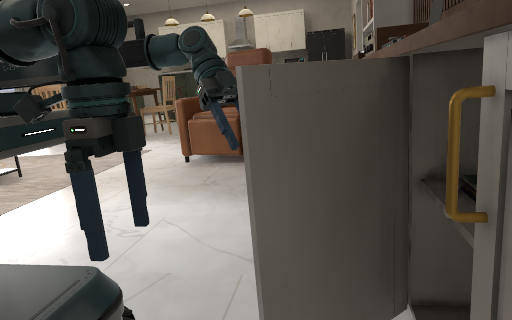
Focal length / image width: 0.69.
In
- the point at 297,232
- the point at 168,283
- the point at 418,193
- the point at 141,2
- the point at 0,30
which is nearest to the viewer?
the point at 0,30

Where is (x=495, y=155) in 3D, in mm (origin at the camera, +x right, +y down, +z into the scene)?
(249, -5, 371)

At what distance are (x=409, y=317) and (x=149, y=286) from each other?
906 millimetres

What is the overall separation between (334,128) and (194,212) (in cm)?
153.3

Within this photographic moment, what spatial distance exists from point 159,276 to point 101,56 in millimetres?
1214

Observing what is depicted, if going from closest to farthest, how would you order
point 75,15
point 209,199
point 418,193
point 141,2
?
point 75,15 < point 418,193 < point 209,199 < point 141,2

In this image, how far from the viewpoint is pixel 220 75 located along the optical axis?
659 mm

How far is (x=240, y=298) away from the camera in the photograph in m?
1.222

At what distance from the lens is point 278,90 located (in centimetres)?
61.1

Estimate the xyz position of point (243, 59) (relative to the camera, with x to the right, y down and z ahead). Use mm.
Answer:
(-133, -1066, 3776)

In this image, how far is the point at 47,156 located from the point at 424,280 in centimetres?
484.5

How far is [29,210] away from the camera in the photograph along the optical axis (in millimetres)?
2412

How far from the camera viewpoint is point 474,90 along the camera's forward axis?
368 mm

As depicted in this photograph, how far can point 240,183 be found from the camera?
261.4 centimetres

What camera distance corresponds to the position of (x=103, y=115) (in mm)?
366

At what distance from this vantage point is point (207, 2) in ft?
30.688

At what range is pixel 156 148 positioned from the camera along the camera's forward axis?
14.778ft

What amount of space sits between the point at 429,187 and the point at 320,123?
1.023 ft

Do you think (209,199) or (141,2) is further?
(141,2)

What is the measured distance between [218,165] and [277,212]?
2638 mm

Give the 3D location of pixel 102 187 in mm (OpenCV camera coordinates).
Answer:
(-1225, 220, 2843)

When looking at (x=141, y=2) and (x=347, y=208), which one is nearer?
(x=347, y=208)

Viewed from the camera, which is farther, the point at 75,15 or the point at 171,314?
the point at 171,314
